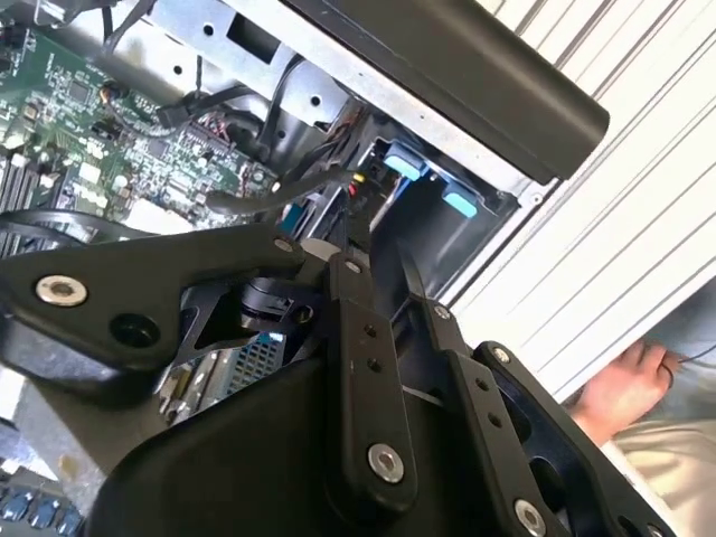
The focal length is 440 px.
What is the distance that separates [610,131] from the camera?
34.0 cm

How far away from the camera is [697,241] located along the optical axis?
0.388 meters

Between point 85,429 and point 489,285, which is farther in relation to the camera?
point 489,285

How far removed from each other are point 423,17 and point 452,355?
0.119 metres

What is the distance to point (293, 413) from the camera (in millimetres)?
74

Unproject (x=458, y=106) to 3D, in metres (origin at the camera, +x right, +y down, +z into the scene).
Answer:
(0.039, -0.061, 0.167)

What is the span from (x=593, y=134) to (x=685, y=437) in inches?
27.27

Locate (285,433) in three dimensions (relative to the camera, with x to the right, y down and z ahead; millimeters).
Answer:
(-11, 26, 69)

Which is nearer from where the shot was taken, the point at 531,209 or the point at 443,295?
the point at 531,209

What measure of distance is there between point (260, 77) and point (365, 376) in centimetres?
19.5

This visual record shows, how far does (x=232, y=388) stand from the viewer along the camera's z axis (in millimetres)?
261

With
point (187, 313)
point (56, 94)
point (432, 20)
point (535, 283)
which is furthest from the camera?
point (535, 283)

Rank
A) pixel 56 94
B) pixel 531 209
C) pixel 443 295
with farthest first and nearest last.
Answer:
pixel 56 94 > pixel 443 295 > pixel 531 209

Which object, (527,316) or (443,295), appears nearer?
(443,295)

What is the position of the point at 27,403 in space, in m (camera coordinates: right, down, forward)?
(-0.048, 0.020, 0.063)

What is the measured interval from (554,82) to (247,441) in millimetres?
167

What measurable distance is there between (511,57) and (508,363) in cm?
11.4

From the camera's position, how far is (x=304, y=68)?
0.223 m

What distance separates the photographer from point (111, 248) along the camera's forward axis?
3.09 inches

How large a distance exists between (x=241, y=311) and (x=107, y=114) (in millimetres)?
279

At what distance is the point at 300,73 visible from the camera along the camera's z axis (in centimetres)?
22.4

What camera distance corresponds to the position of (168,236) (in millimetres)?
89

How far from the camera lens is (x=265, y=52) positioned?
221 millimetres
